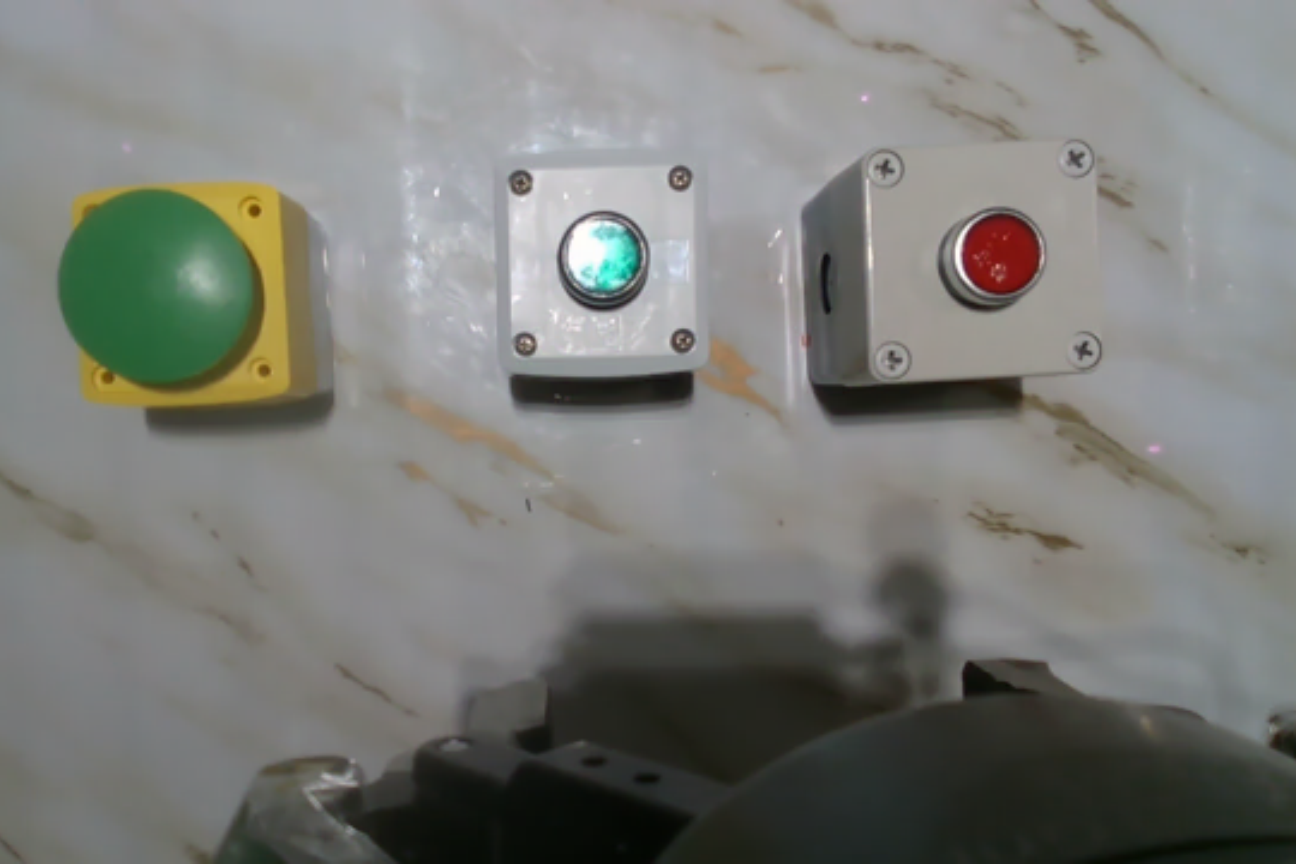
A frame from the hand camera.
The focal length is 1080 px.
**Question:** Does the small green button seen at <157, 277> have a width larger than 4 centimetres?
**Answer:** yes

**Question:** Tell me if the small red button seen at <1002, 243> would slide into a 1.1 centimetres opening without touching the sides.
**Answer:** no

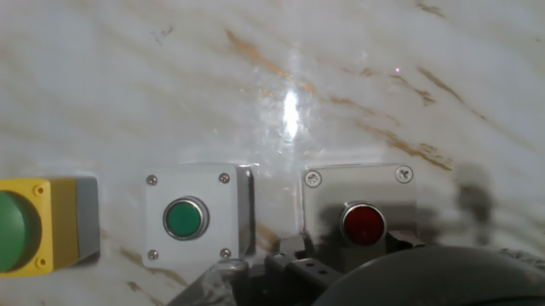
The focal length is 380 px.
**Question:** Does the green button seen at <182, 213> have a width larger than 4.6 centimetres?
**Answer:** no

